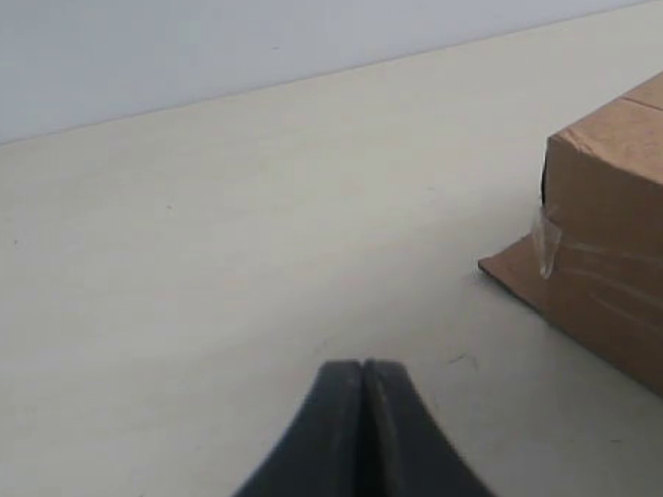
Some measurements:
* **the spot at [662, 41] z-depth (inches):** 23
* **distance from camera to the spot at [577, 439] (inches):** 12
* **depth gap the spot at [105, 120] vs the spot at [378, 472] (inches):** 23
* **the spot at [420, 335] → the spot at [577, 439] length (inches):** 4
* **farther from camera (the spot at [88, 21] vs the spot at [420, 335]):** spot at [88, 21]
